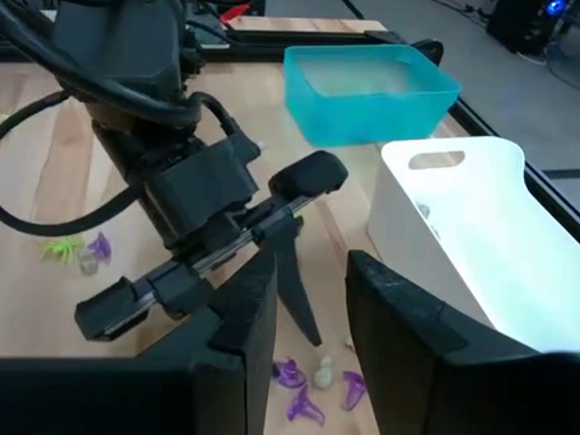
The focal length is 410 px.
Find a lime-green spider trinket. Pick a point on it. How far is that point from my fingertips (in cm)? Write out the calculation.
Where the fingertips would meet: at (321, 274), depth ≈ 10.9 cm
Lime-green spider trinket: at (61, 248), depth ≈ 32.2 cm
Ahead = object depth - fingertip depth = 32.2 - 10.9 = 21.3 cm
Right of the fingertips ≈ -18.3 cm
Down from the fingertips ≈ 1.6 cm
Distance = sqrt(ahead^2 + right^2 + down^2) = sqrt(21.3^2 + (-18.3)^2 + 1.6^2) = 28.1 cm
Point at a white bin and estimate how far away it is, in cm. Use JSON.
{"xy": [489, 252], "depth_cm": 37.1}
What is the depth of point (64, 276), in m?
0.31
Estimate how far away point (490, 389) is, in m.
0.05
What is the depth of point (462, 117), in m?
0.54
